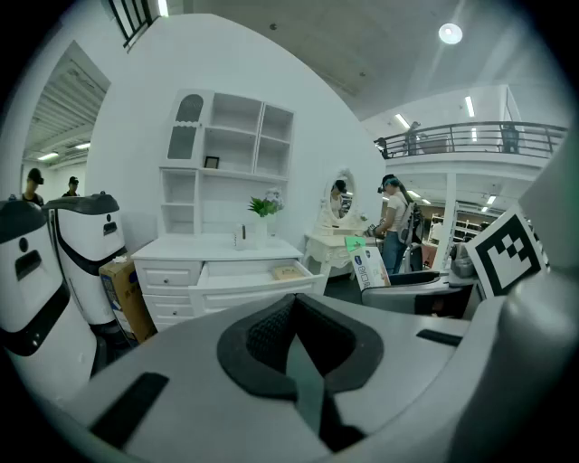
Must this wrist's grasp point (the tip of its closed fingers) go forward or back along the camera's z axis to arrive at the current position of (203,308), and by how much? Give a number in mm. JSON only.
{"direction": "forward", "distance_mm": 323}

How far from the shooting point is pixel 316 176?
148.2 cm

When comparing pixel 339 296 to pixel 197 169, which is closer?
pixel 197 169

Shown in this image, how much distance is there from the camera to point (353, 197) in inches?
70.55

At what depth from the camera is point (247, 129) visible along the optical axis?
105.1 centimetres

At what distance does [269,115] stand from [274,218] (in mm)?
982

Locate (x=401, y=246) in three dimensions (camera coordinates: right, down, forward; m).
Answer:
(1.241, 0.184, 1.298)

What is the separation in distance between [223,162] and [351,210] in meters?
1.649

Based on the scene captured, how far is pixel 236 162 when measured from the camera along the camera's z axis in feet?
3.592

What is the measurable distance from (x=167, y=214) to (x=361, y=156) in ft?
7.754

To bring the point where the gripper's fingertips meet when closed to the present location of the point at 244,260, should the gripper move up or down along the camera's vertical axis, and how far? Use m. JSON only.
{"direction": "down", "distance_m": 0.117}

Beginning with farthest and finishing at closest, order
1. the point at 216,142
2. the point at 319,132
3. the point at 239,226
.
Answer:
the point at 319,132 → the point at 216,142 → the point at 239,226

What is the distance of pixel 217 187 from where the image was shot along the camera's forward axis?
108.8 centimetres

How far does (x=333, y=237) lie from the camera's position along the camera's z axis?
4.941 ft

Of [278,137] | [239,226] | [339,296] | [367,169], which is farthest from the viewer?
[367,169]

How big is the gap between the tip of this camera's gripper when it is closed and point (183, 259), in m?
0.734

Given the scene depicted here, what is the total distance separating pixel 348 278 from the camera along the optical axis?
2.056 meters

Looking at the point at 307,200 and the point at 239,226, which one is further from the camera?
the point at 307,200

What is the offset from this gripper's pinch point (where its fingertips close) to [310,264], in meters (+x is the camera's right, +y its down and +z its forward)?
(0.232, 0.372, 1.538)

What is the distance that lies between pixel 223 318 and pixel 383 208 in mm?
2872

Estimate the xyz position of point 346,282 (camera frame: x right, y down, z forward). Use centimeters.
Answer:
(83.9, 80.7, 194.0)

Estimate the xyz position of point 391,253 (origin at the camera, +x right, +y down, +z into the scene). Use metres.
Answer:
(1.123, 0.265, 1.328)

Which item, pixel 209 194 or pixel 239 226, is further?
pixel 209 194

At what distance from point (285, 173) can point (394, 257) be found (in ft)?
4.824

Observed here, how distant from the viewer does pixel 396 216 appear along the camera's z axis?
4.118 ft

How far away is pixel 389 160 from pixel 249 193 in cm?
494.5

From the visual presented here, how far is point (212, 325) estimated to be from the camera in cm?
6.0
